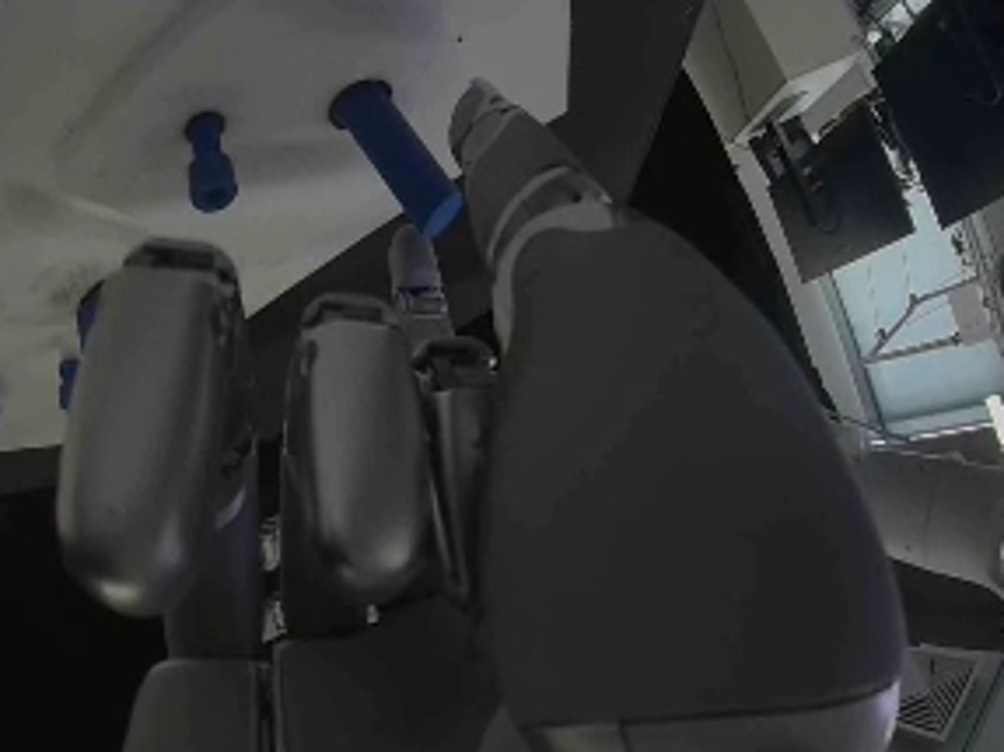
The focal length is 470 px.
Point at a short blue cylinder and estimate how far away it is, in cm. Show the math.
Pixel: (365, 110)
Edge pixels: (350, 89), (450, 220)
Size in pixels = √((450 - 350)² + (220 - 89)²) = 165 px
Actual size ≈ 4.8 cm
Distance from the camera = focal length · actual size / size in pixels = 470 · 4.8 / 165 = 13.7 cm
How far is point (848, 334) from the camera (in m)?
2.94
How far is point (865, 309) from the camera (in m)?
2.83
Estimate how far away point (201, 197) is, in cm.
10.8
